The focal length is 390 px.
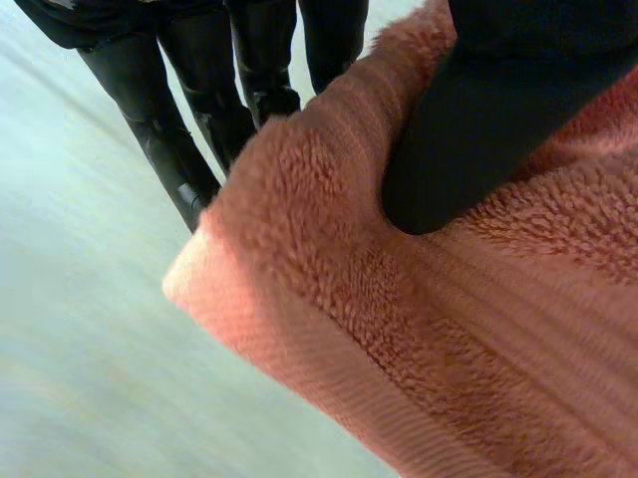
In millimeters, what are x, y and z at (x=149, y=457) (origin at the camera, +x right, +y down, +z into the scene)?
(-210, 265, 477)

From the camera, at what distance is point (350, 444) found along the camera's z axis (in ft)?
1.690

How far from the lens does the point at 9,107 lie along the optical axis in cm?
55.5

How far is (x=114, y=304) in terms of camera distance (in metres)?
0.513

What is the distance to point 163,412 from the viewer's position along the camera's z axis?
0.491m

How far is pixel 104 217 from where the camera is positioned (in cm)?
53.8

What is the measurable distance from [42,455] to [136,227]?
0.970ft

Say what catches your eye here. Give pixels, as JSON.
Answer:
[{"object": "orange towel", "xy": [429, 340]}]

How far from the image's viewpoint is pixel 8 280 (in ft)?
1.645

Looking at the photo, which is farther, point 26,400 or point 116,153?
point 116,153

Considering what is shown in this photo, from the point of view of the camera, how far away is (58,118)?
56.2 cm

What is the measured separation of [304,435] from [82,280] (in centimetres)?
35.8

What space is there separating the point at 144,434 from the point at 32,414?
0.134 meters

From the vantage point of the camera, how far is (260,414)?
50.8 centimetres

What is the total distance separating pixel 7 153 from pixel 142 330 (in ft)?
1.027

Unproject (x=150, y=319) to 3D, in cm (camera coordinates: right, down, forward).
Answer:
(-22.5, 10.2, 51.5)
